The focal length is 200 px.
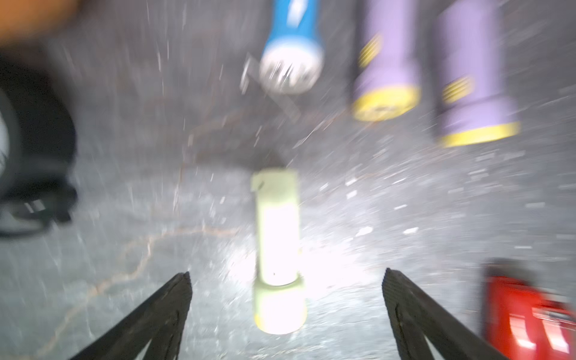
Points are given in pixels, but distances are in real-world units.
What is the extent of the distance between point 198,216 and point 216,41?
0.502 ft

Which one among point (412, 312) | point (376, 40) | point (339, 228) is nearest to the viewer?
point (412, 312)

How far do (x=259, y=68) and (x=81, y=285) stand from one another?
246mm

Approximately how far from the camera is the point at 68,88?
6.83 inches

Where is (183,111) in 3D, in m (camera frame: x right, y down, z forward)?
(-0.096, -0.052, 0.185)

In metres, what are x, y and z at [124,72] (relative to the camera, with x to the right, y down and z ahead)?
(-0.144, -0.083, 0.178)

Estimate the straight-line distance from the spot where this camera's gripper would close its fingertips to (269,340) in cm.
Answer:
15.6

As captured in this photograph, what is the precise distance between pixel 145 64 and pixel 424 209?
0.307m

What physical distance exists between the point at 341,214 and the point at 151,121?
199mm

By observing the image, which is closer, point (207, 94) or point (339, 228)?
point (207, 94)

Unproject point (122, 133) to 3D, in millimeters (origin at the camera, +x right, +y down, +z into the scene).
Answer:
(-148, -32, 180)

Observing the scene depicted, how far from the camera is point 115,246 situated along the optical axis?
0.184 m

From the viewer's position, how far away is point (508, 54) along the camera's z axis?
22.2cm

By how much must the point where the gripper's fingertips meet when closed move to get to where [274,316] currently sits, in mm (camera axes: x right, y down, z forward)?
(-11, 55, 62)

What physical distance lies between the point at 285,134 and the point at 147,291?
7.47 inches

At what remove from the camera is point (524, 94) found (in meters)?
0.227

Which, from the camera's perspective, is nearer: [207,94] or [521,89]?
[207,94]

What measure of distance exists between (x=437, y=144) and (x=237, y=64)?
22.1 centimetres

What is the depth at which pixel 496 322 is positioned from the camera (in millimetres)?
216

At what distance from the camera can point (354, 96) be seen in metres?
0.203

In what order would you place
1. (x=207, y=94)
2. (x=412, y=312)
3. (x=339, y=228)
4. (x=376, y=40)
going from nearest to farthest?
(x=412, y=312), (x=376, y=40), (x=207, y=94), (x=339, y=228)

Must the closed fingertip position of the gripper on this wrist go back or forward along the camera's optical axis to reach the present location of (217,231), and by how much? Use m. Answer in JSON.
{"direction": "forward", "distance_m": 0.098}

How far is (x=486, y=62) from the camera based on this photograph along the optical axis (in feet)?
0.595

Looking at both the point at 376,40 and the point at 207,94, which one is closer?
the point at 376,40

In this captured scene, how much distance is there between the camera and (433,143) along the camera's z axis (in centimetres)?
21.6

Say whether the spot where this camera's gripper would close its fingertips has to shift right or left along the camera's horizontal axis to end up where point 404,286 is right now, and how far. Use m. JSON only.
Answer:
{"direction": "right", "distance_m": 0.043}

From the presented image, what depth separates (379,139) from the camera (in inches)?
8.22
